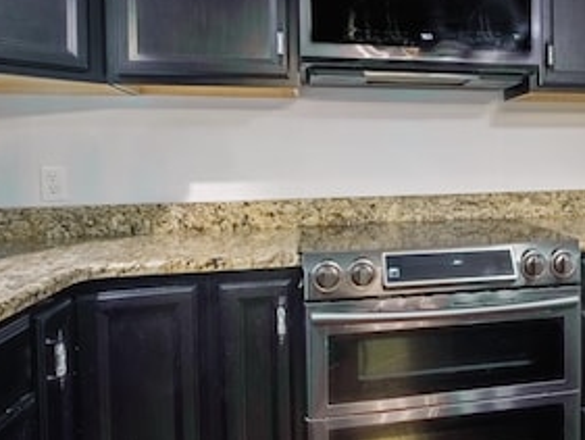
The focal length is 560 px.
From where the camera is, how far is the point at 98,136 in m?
2.13

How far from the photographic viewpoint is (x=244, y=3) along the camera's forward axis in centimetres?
177

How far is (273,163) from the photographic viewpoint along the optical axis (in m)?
2.15

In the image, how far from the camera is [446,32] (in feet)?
5.59

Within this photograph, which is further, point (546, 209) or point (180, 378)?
point (546, 209)

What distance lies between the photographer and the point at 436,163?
2.17m

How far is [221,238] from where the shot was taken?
1.98 meters

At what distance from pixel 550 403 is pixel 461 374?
0.30m

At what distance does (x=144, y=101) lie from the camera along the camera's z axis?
2130 millimetres

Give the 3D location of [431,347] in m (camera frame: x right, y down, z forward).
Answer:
(0.42, 0.36, 1.61)

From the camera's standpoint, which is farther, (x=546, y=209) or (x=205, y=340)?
(x=546, y=209)

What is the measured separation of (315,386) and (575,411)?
79 cm

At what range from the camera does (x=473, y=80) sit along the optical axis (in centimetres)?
188

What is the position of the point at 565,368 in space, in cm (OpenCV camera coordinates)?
(83, 45, 161)

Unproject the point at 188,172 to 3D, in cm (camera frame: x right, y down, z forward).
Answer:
(-35, -19, 215)

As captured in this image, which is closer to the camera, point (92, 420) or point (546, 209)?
point (92, 420)

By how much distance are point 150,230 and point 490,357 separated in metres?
1.24

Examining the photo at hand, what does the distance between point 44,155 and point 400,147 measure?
127 centimetres

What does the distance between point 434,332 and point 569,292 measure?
1.41 feet

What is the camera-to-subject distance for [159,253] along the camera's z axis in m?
1.72

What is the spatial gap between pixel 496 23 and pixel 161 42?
109cm
